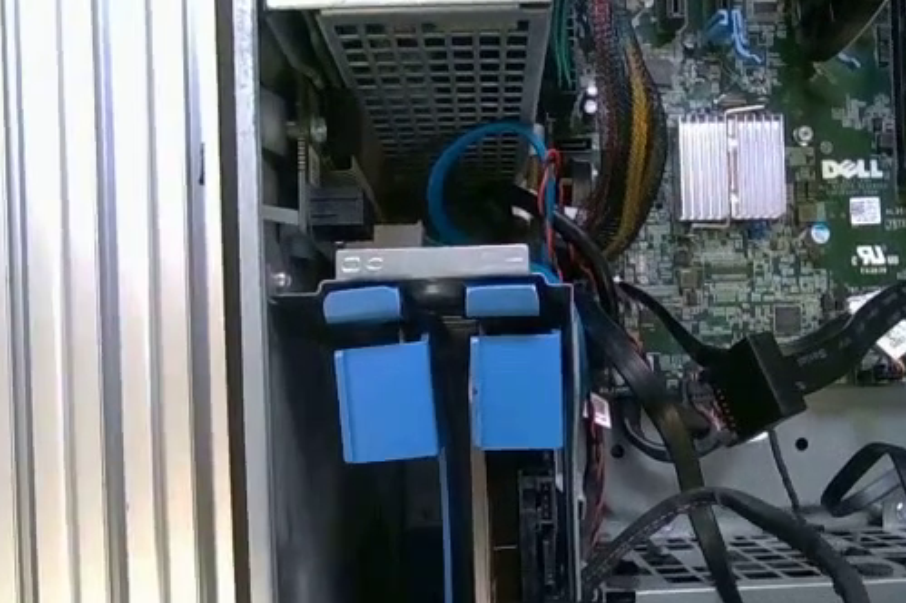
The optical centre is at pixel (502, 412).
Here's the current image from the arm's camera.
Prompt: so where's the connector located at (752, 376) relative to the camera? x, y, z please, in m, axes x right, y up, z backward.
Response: (0.095, 0.013, -0.272)

